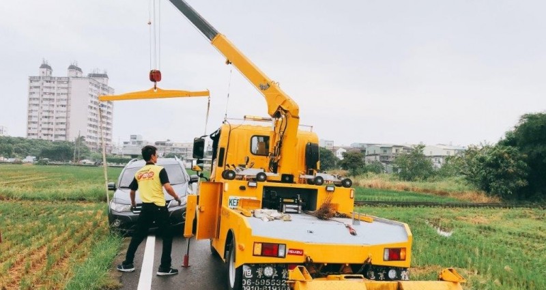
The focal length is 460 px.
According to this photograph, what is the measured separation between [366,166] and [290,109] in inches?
2255

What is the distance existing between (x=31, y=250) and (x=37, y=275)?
82.7 inches

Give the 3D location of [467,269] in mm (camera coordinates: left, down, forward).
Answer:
(-3367, 2166, 7926)

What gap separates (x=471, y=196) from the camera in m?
33.0

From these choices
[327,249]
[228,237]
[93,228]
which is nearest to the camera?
[327,249]

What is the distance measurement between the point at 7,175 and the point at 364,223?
44.8 m

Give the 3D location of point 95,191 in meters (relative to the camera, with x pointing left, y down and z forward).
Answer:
(7.58, 1.98, 19.48)

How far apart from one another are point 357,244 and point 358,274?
1.03 feet

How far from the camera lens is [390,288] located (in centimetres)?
430

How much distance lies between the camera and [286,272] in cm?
488

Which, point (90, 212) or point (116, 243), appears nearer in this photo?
point (116, 243)

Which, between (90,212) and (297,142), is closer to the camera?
(297,142)

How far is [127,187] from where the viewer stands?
34.8ft

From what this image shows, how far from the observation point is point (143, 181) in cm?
693

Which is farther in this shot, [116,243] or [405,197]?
[405,197]

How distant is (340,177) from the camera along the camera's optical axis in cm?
719

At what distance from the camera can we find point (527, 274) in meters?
7.46

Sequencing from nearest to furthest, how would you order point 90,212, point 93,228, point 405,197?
1. point 93,228
2. point 90,212
3. point 405,197

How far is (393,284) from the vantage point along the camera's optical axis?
4.32m

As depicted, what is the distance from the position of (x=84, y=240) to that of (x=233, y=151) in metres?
3.90

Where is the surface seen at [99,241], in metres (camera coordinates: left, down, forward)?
(3.32, 1.86, 8.77)

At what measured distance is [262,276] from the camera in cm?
485

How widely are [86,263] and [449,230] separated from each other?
38.9 feet
